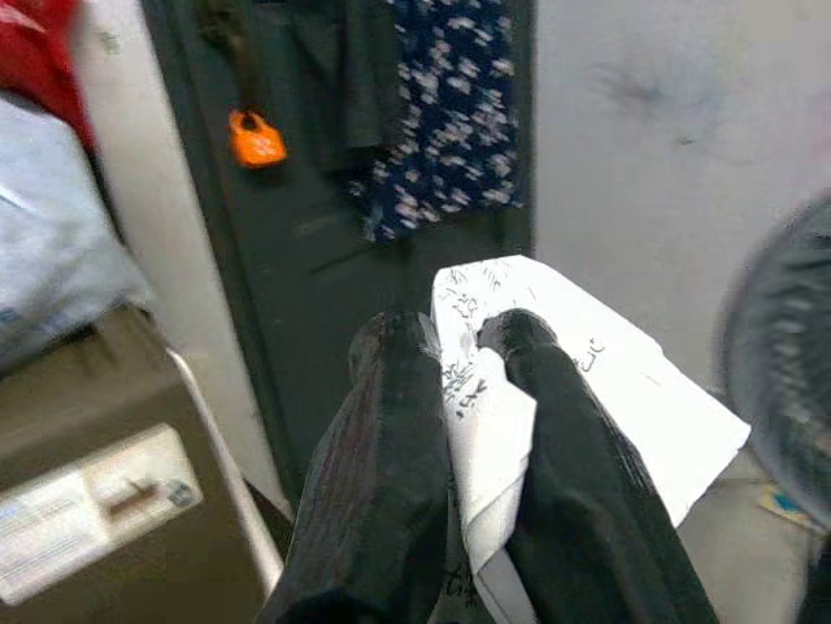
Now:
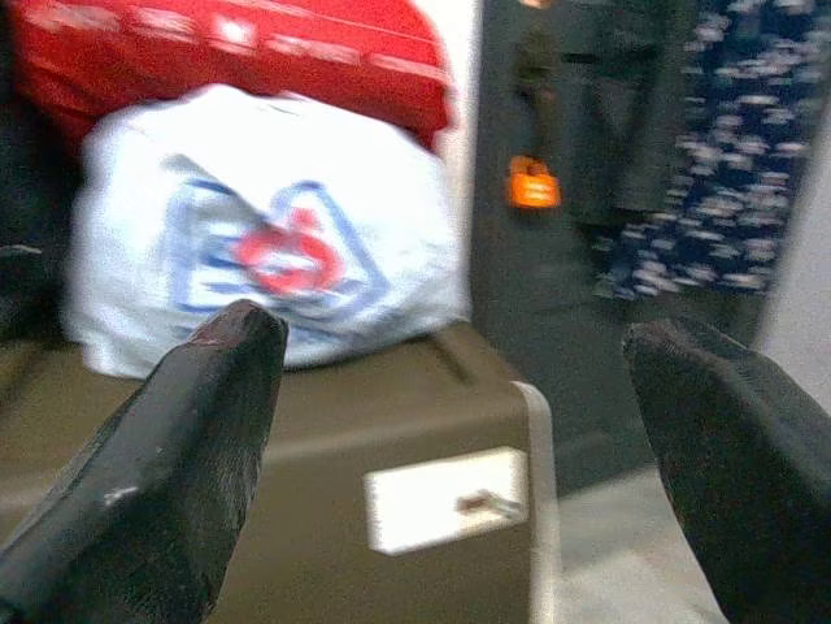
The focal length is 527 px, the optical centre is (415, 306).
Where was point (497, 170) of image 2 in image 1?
[209, 131]
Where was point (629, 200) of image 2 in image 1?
[360, 139]
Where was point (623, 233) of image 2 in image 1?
[375, 172]
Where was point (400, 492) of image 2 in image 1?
[21, 522]
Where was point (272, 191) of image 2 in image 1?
out of view
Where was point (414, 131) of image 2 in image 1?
[21, 90]
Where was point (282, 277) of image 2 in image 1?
out of view
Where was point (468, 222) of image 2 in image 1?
[195, 194]
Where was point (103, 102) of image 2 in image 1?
out of view
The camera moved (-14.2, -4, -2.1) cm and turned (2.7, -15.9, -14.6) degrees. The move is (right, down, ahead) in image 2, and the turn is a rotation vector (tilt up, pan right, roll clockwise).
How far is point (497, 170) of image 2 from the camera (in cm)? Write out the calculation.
In image 1: (209, 131)
Lens distortion: small
With the camera's turn undone = (209, 131) rotated by (-2.7, 15.9, 14.6) degrees = (408, 142)
Parallax in x = 408 - 497 = -89 px
Pixels from centre = 408 - 415 = -7 px
Depth = (focal length * move right - pixels from centre * move ahead) / parallax = (527 * (-14.2) - (-7) * (-2.1)) / (-89) = (-7483.4 - 14.7) / (-89) = -7498.1 / (-89) = 84.2 cm
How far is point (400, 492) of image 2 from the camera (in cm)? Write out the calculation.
In image 1: (21, 522)
Lens distortion: small
With the camera's turn undone = (21, 522) rotated by (-2.7, 15.9, 14.6) degrees = (173, 440)
Parallax in x = 173 - 400 = -227 px
Pixels from centre = 173 - 415 = -242 px
Depth = (focal length * move right - pixels from centre * move ahead) / parallax = (527 * (-14.2) - (-242) * (-2.1)) / (-227) = (-7483.4 - 508.2) / (-227) = -7991.6 / (-227) = 35.2 cm
